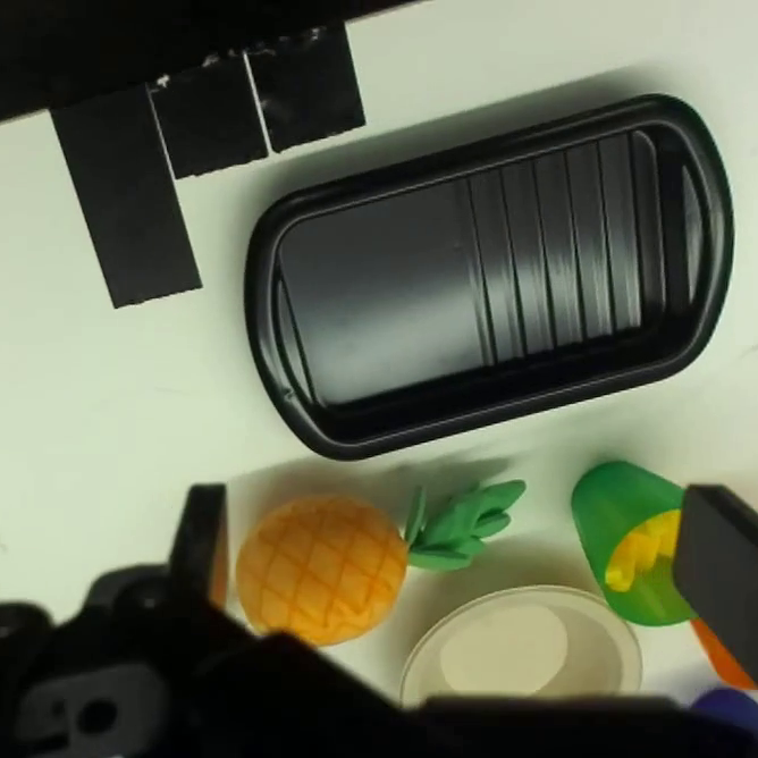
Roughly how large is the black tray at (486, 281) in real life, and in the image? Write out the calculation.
Actual size ≈ 26.1 cm
Edge pixels: (251, 347), (731, 216)
Size in pixels = √((731 - 251)² + (347 - 216)²) = 498 px
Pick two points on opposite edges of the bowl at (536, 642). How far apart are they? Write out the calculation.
Actual size ≈ 14.7 cm
Edge pixels: (413, 649), (635, 636)
Size in pixels = √((635 - 413)² + (649 - 636)²) = 222 px
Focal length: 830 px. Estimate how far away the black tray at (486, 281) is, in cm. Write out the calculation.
Distance from the camera = focal length × actual size / size in pixels = 830 × 26.1 / 498 = 43.5 cm
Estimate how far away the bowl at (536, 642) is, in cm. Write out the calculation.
Distance from the camera = focal length × actual size / size in pixels = 830 × 14.7 / 222 = 55.0 cm
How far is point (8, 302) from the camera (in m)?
0.457
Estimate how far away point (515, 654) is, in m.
0.576
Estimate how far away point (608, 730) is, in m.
0.092
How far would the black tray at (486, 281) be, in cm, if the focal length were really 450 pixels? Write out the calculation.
Distance from the camera = focal length × actual size / size in pixels = 450 × 26.1 / 498 = 23.6 cm
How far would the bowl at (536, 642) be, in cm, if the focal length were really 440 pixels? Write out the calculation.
Distance from the camera = focal length × actual size / size in pixels = 440 × 14.7 / 222 = 29.1 cm
